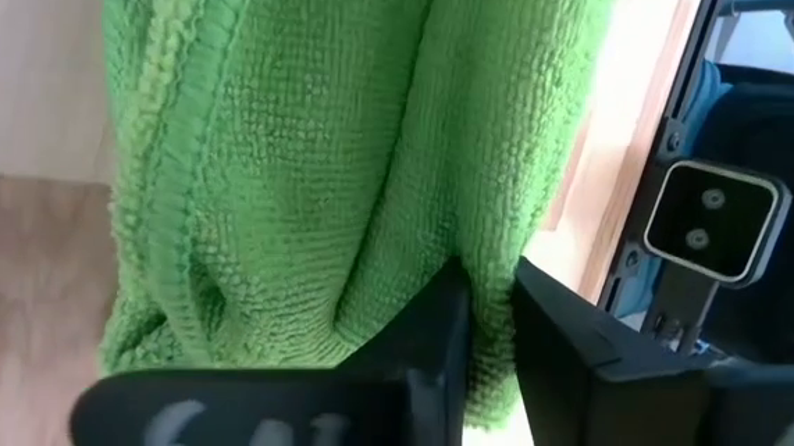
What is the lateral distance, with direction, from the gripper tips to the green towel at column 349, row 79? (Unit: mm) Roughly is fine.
left: 28 millimetres

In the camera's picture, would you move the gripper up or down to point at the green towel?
up

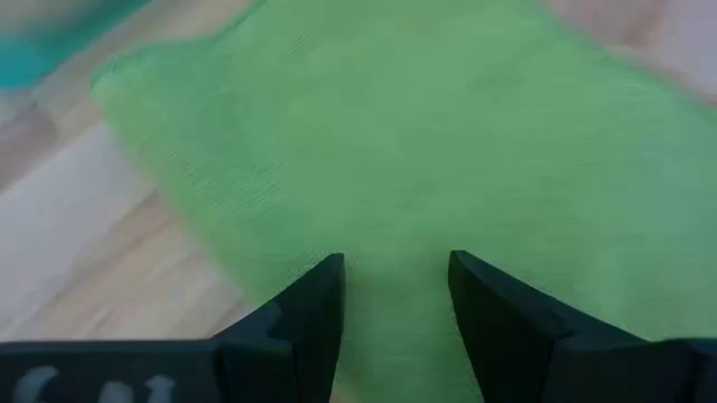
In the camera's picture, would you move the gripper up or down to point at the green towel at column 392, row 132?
up

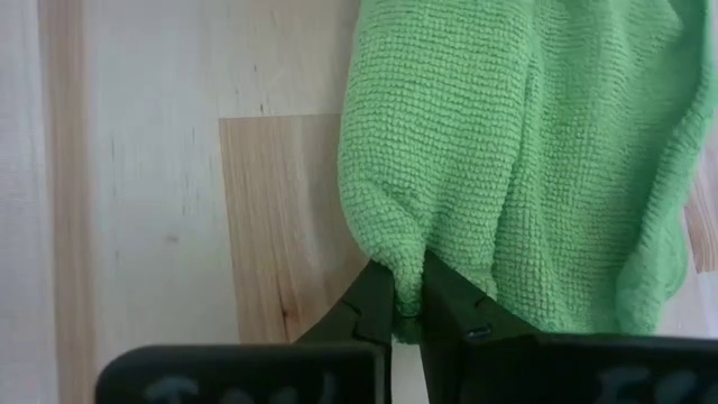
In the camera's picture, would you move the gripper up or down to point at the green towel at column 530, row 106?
up

